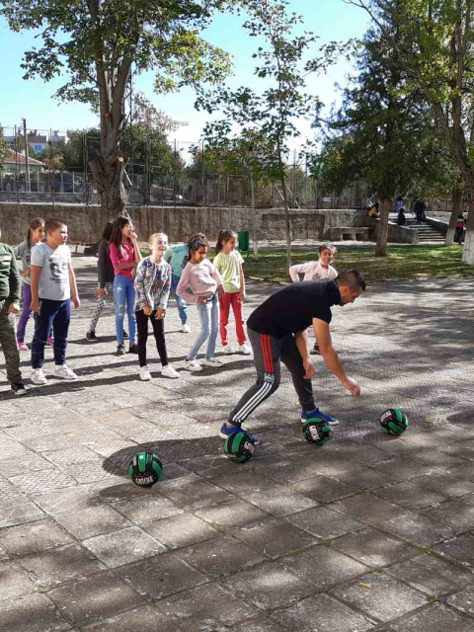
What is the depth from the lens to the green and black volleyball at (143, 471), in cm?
490.6
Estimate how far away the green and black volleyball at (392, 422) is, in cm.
602.7
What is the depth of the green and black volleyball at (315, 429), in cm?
578.9
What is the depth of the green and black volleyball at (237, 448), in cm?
541.0
